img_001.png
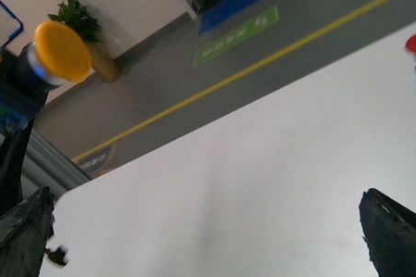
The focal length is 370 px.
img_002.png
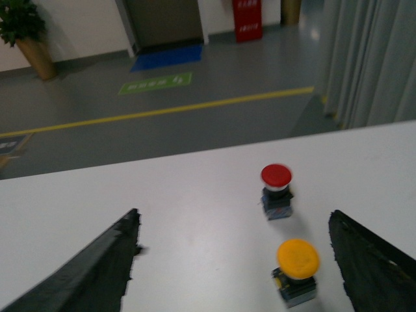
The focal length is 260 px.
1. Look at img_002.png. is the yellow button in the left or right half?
right
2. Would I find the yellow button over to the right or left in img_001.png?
left
